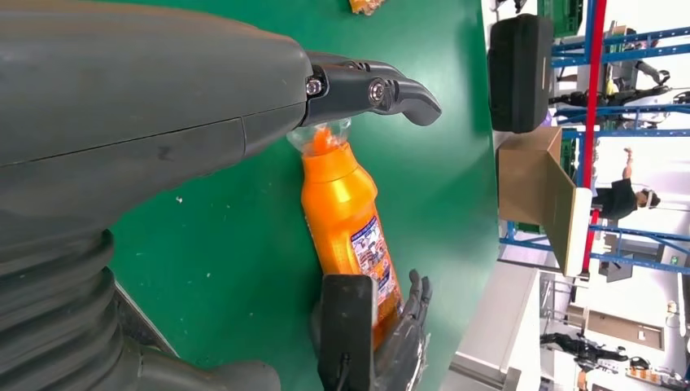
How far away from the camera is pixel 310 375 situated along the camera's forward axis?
1.397 ft

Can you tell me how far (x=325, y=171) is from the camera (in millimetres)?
338
